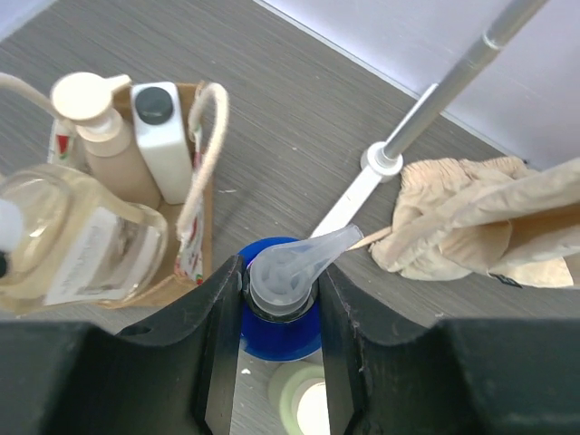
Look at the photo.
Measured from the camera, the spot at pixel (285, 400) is 32.0cm away.
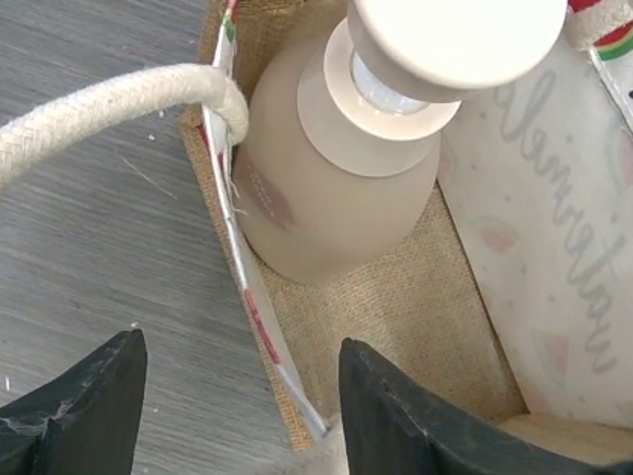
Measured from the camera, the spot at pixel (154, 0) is 33.6cm away.
